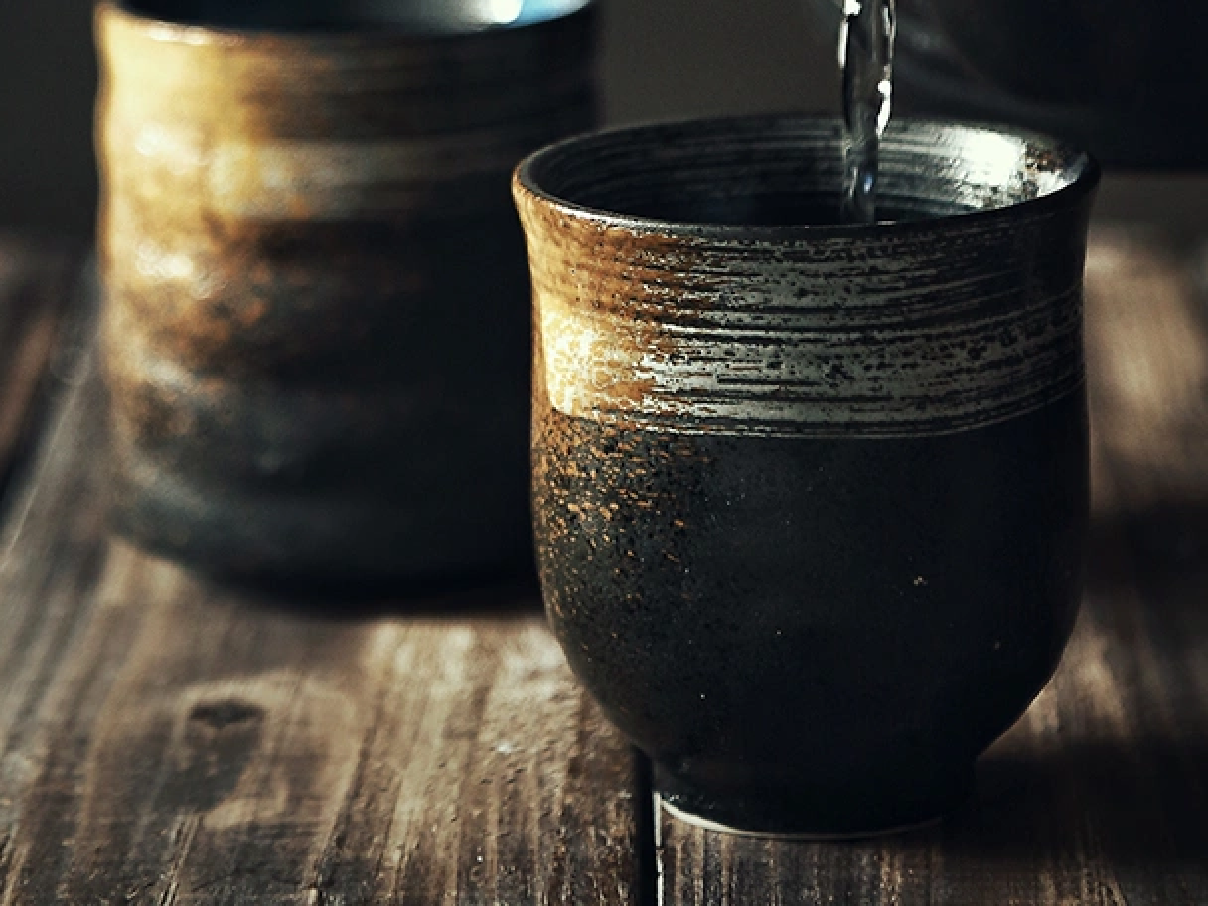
[request] Tell me how far into the scene the cup rim located at <815, 227> sits, measured from the camera. (Unit: cm) Tell me briefly.
[reply] Close to 48.6 cm.
[request] How far away from the viewer does the spot at <171, 428> sit (cm)? Answer in a sentence.
[reply] The camera is 60.0 cm from the spot at <171, 428>.
[request] How far does the camera sit from the cup foot located at <811, 805> (cm)? Answer in a sentence.
[reply] Its depth is about 50.8 cm.
